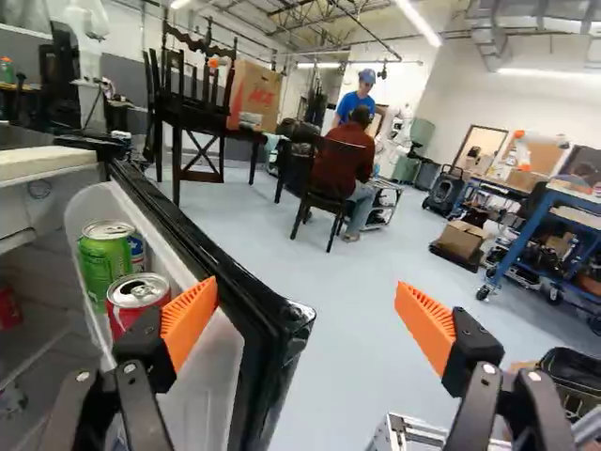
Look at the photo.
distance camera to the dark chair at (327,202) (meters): 1.90
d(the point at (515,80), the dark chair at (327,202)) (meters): 6.61
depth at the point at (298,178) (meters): 3.16
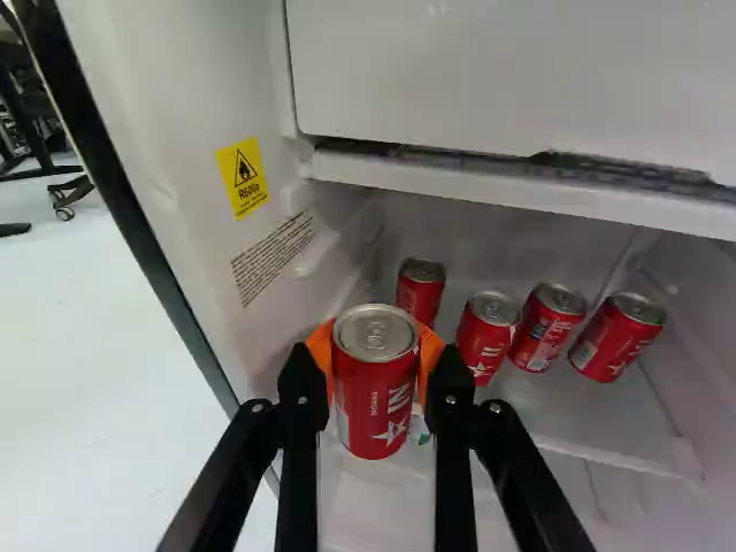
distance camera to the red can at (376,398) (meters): 0.17
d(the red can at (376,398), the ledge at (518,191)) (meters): 0.14
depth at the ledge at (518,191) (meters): 0.15
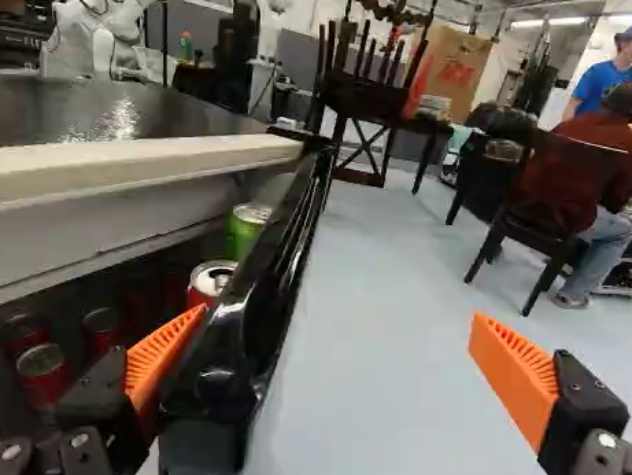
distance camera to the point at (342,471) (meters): 0.85
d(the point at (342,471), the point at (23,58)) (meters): 5.84
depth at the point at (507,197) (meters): 1.71
